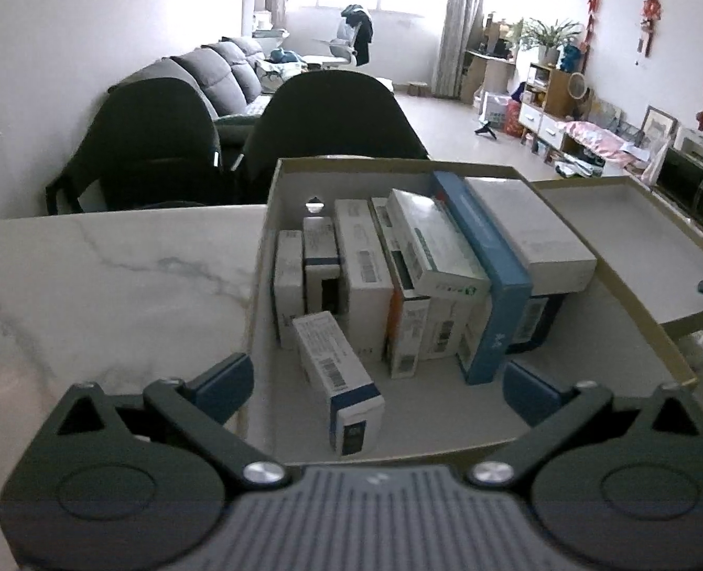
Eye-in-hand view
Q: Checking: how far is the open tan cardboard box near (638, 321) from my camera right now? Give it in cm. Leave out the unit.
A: 21.3
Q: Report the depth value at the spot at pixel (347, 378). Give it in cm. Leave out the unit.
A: 22.9
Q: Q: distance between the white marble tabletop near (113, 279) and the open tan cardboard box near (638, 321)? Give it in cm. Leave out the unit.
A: 48.3
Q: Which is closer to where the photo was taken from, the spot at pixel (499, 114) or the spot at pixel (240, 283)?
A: spot at pixel (240, 283)
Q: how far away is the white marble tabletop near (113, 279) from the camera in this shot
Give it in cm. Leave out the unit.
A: 37.1
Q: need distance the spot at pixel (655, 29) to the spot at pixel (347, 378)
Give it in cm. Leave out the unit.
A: 294.4
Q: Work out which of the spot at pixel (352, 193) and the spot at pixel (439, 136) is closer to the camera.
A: spot at pixel (352, 193)
